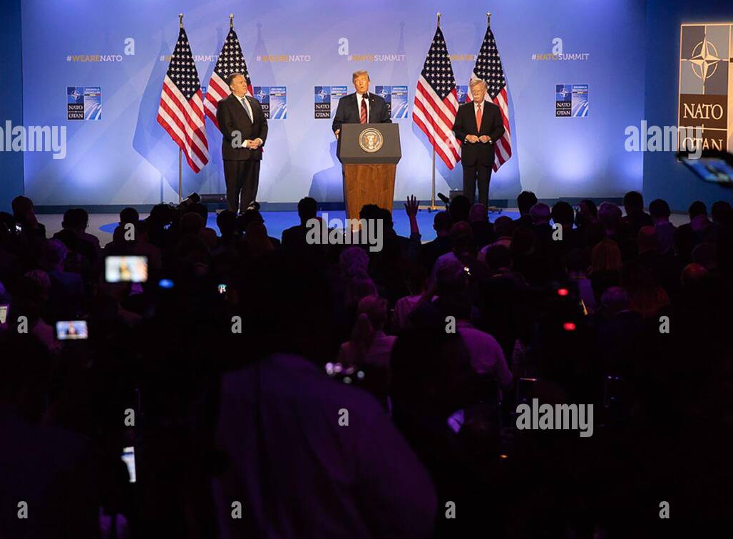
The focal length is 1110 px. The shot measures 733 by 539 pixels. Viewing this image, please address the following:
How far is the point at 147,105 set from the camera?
15.7m

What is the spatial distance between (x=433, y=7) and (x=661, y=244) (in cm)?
873

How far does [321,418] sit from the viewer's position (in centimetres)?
241

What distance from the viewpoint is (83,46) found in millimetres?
15492

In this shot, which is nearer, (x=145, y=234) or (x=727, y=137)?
(x=145, y=234)

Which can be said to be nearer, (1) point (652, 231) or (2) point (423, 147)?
(1) point (652, 231)

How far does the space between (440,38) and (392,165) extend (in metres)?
3.82

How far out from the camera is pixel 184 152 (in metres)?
15.3

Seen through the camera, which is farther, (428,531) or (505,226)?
(505,226)

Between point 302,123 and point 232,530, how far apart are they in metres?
13.8

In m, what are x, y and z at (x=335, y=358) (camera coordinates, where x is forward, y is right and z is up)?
(5.00, -0.14, -0.40)

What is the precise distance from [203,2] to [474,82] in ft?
13.5

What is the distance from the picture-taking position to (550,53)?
15.9 m

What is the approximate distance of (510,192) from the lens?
16.2 metres

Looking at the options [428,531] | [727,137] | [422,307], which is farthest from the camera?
[727,137]

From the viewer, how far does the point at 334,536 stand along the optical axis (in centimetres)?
242

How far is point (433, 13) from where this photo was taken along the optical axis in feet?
51.9

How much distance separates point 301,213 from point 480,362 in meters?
3.47

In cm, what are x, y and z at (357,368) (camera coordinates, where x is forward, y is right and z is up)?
(398, -3, -35)

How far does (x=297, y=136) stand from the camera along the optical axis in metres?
16.0

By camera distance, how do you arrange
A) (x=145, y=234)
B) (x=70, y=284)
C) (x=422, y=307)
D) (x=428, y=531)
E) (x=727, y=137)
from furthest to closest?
(x=727, y=137) → (x=145, y=234) → (x=70, y=284) → (x=422, y=307) → (x=428, y=531)

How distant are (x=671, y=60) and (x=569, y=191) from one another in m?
2.30

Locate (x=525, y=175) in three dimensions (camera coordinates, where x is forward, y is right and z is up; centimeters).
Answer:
(1619, 231, 138)
